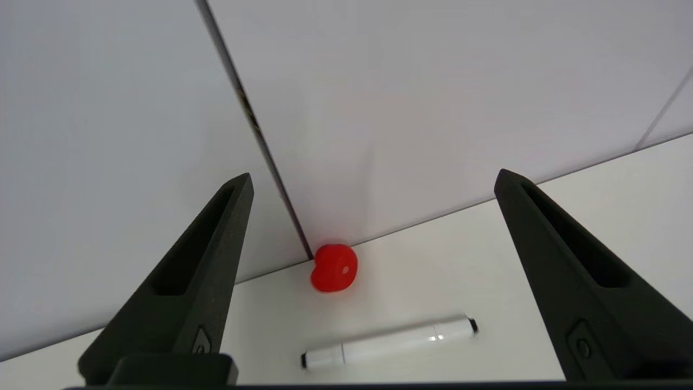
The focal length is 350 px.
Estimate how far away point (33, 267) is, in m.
0.287
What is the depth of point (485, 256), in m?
0.357
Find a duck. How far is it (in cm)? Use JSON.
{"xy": [334, 267], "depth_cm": 34.4}
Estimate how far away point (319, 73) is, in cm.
22.9
